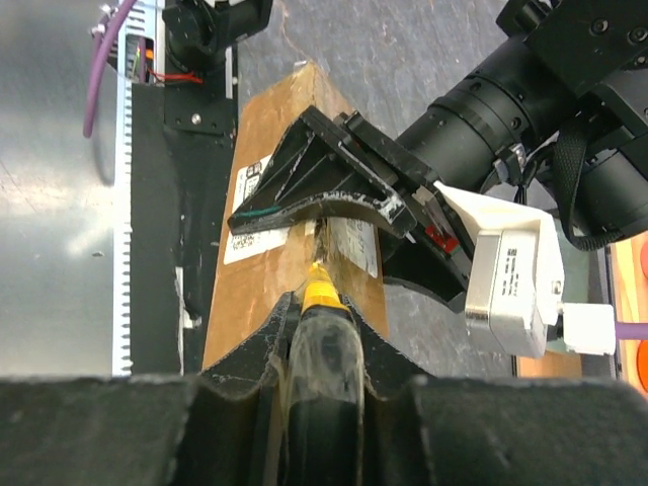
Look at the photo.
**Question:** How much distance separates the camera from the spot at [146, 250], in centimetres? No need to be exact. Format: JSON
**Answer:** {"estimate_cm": 43}

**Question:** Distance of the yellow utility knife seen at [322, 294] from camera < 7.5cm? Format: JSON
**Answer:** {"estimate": false}

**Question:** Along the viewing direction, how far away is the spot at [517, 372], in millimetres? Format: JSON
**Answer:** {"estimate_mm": 630}

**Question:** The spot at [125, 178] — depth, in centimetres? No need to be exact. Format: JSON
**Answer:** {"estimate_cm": 43}

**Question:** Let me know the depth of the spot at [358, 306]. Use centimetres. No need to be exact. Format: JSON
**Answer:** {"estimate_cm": 22}

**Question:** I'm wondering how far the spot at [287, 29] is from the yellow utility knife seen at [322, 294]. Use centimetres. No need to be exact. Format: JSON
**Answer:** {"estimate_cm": 52}

